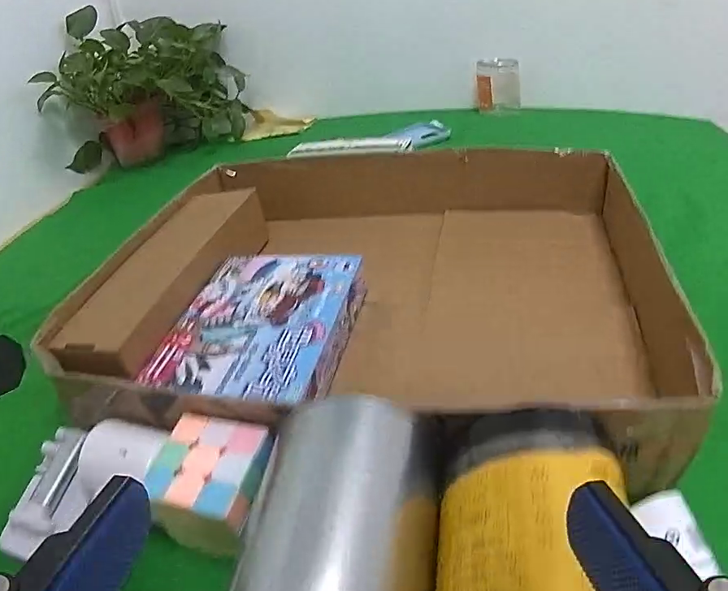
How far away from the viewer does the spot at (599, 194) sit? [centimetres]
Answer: Roughly 44.7 cm
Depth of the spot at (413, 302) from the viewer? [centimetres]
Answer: Roughly 39.1 cm
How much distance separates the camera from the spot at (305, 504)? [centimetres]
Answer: Roughly 17.5 cm
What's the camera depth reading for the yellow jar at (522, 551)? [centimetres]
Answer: Roughly 14.0 cm
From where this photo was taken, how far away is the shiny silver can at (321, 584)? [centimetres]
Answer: Roughly 14.9 cm
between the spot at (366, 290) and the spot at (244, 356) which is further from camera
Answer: The spot at (366, 290)
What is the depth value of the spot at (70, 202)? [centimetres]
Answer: Roughly 89.5 cm
